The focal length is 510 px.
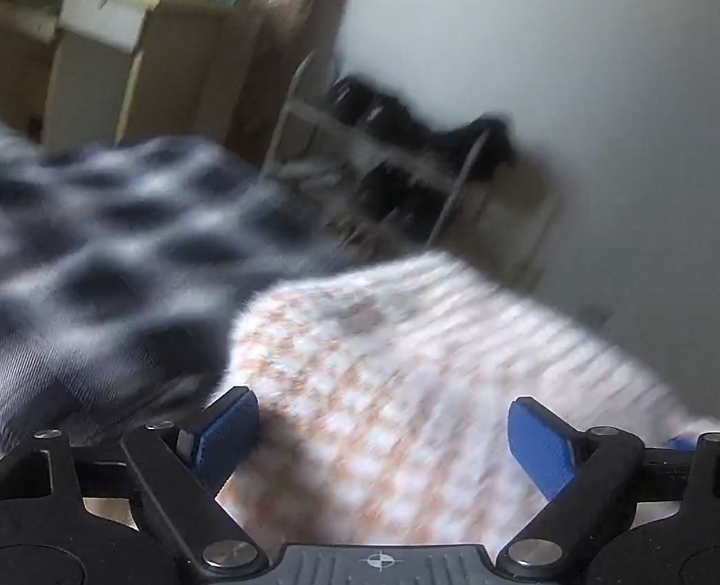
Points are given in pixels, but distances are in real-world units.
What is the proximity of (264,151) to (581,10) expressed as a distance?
2.864 ft

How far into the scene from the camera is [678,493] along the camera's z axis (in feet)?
0.27

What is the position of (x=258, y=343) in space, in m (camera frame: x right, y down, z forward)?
(-0.035, 0.017, 0.174)

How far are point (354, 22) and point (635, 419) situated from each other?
127.3 cm

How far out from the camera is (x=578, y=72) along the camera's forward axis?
1087mm

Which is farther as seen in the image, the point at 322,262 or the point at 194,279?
the point at 322,262

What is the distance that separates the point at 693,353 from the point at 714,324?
106 mm

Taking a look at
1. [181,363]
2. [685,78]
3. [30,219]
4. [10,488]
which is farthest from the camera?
[685,78]

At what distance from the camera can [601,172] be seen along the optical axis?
3.809 feet

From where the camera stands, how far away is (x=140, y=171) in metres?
0.32

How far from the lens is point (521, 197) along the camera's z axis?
125.2 centimetres

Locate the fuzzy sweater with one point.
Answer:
(381, 354)

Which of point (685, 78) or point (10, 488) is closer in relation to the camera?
point (10, 488)

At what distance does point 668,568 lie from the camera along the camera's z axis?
0.05 meters

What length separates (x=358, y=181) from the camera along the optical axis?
1.22 metres

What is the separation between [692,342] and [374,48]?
3.869 feet

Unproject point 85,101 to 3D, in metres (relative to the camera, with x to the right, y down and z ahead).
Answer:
(-0.650, -0.443, 1.034)

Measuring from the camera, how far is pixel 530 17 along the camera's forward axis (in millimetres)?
1069
